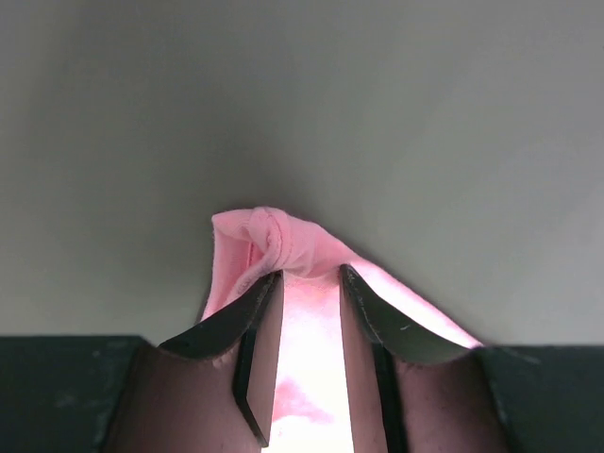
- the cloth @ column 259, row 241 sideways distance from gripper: left 2 cm
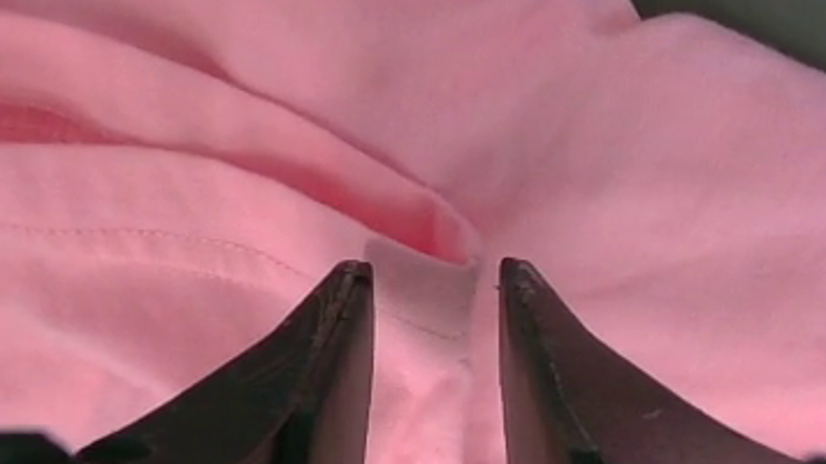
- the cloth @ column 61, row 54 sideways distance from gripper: left 6 cm
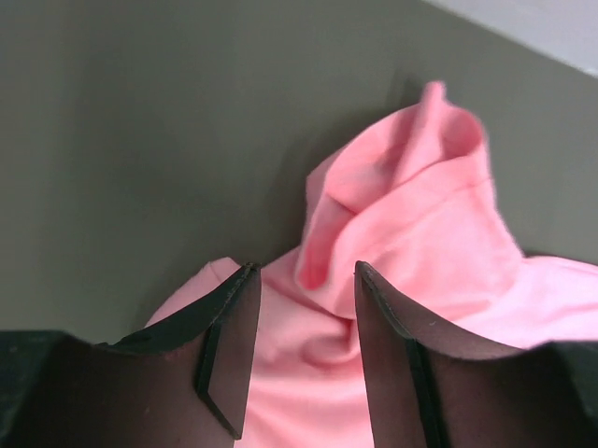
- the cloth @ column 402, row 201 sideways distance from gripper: right 5 cm
